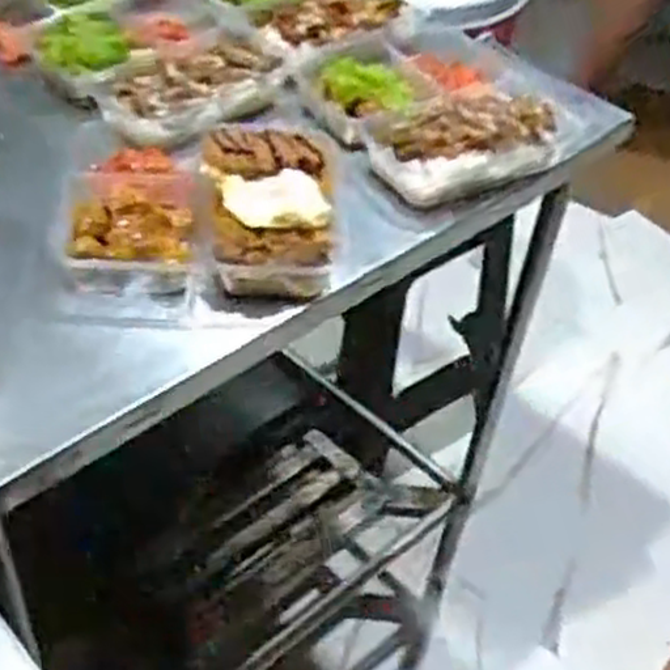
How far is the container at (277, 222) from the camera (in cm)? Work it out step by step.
Edge pixels: (268, 123), (268, 297)
Real size: about 13.3 cm
Size in pixels = 297 - 123 = 174 px
Focal length: about 960 px
Depth = focal length * real size / size in pixels = 960 * 13.3 / 174 = 73.4 cm
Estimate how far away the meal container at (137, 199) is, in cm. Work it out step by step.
Edge pixels: (70, 208), (195, 208)
Real size: about 9.5 cm
Size in pixels = 195 - 70 = 125 px
Depth = focal length * real size / size in pixels = 960 * 9.5 / 125 = 73.0 cm
